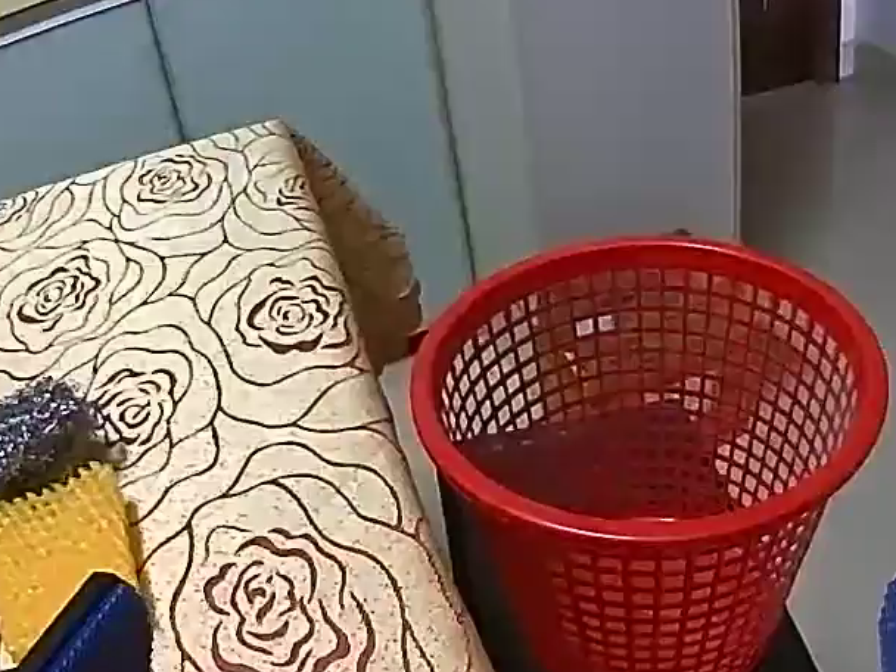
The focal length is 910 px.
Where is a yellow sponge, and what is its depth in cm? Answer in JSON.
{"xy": [44, 541], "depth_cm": 30.1}
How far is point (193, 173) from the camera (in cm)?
60.6
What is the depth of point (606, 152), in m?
1.15
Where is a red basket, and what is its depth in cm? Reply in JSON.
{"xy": [650, 420], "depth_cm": 51.3}
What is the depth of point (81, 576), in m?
0.29
